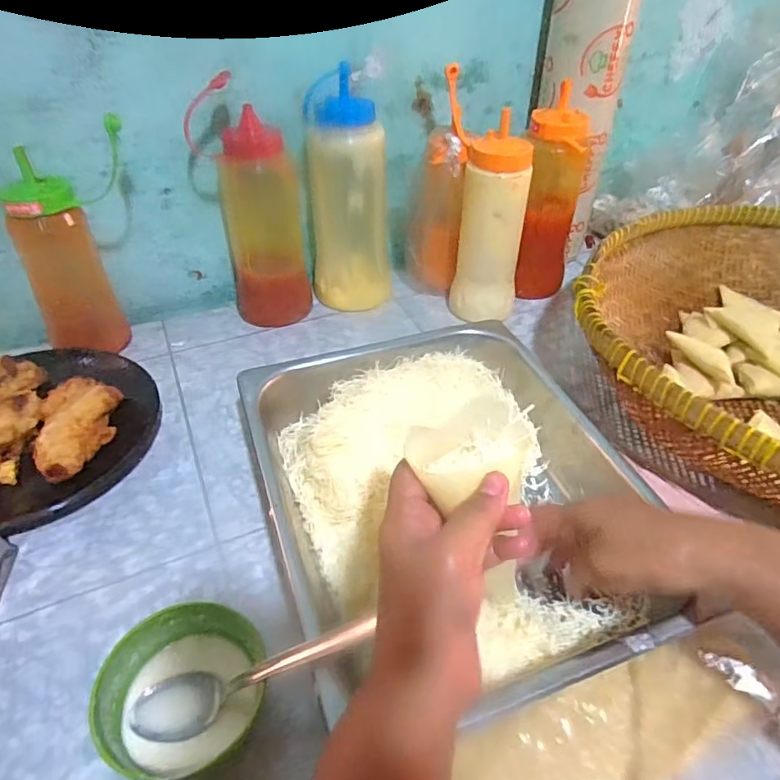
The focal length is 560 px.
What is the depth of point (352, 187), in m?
0.594
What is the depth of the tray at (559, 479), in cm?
43.7
